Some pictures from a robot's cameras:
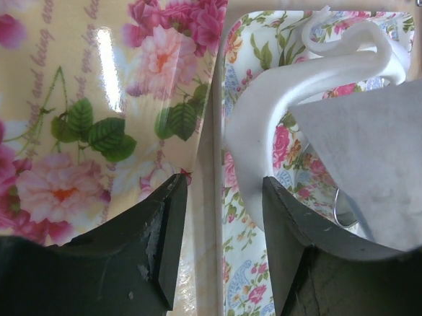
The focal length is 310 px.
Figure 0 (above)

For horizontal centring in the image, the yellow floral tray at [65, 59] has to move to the right.
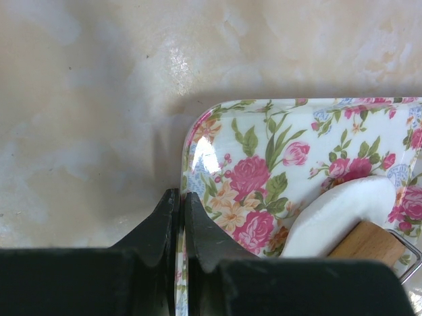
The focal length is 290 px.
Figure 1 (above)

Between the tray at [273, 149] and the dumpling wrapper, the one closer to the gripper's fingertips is the tray.
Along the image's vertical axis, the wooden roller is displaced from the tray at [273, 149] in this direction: down.
